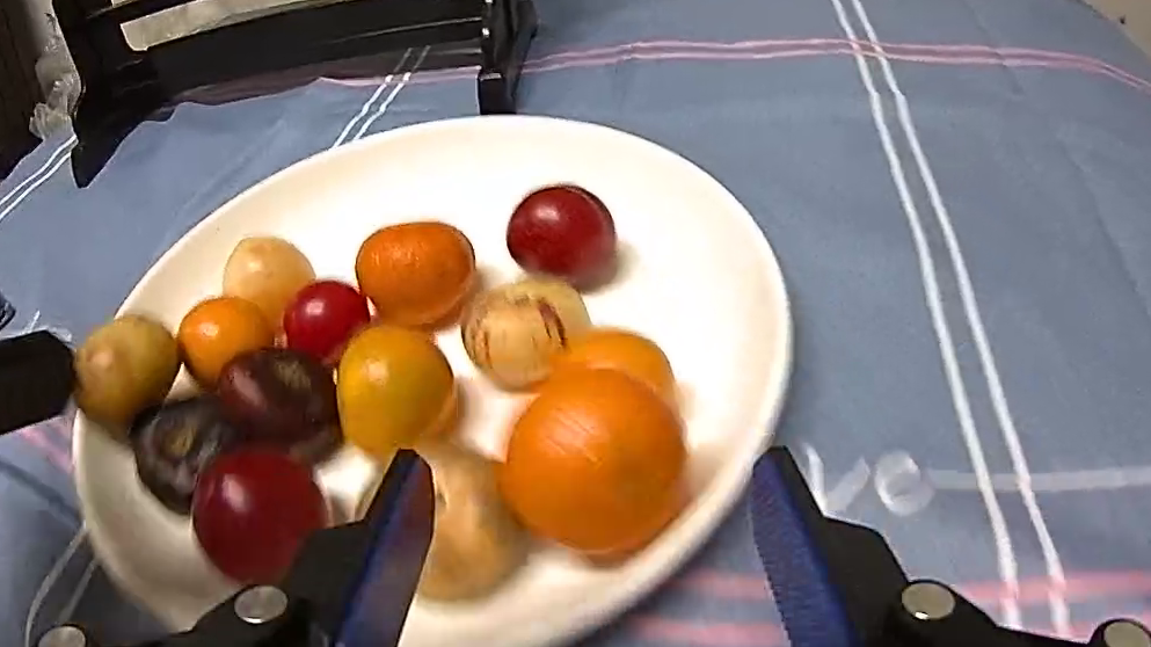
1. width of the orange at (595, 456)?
4.4 centimetres
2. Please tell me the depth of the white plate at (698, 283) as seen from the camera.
24.8 centimetres
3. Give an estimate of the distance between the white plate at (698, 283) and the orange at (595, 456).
10.4 centimetres
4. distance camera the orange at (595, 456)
15.8 centimetres
